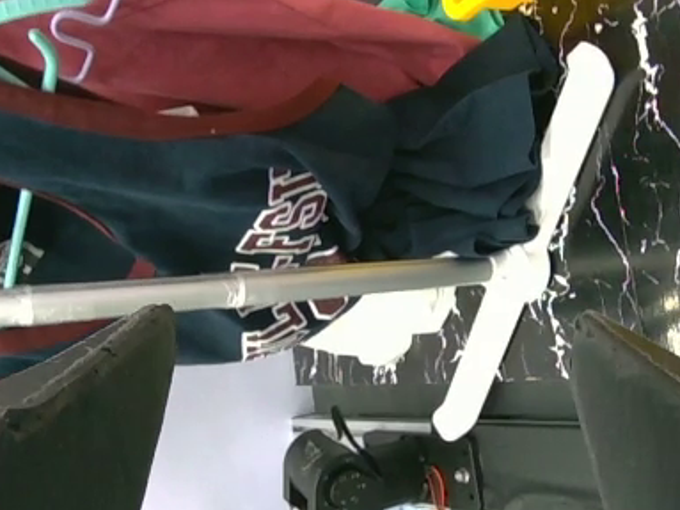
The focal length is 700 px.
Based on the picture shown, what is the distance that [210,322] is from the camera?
1.676ft

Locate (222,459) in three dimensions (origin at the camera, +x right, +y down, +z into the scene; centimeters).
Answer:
(-15.6, 27.2, 94.4)

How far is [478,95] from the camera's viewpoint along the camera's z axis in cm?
53.2

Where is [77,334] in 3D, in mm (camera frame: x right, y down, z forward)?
(-190, 58, 514)

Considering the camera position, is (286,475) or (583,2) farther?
(286,475)

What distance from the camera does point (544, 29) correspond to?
55.2 centimetres

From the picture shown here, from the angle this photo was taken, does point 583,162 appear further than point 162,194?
Yes

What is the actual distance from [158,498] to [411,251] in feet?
1.740

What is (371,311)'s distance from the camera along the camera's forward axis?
28.97 inches

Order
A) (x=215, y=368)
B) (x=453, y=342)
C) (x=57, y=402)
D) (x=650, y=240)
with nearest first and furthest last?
(x=57, y=402)
(x=650, y=240)
(x=453, y=342)
(x=215, y=368)

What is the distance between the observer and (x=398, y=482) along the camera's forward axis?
2.247 ft

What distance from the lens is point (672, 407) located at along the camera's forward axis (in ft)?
0.318

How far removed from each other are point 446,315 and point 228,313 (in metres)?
0.256

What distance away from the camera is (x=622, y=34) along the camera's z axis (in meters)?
0.487

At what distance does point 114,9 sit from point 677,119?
0.379 meters

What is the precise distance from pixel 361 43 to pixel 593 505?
409 mm

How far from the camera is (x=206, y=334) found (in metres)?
0.519

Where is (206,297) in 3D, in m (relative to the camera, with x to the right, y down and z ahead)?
(-0.083, 0.027, 0.443)

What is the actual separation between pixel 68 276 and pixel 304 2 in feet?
0.864

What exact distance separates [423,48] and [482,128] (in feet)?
0.318

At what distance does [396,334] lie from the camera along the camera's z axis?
745mm

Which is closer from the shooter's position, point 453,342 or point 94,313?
point 94,313

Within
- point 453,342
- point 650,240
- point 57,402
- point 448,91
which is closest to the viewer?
point 57,402
